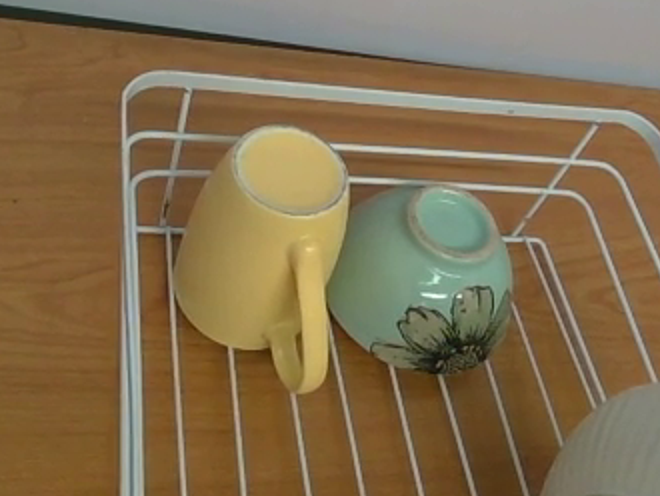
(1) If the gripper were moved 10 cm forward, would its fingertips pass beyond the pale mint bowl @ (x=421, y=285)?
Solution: no
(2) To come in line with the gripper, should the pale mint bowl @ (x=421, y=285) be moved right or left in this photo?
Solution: left
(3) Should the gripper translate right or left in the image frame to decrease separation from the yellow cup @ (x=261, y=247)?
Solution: left
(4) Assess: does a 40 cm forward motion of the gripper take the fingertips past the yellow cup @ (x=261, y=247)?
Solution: yes
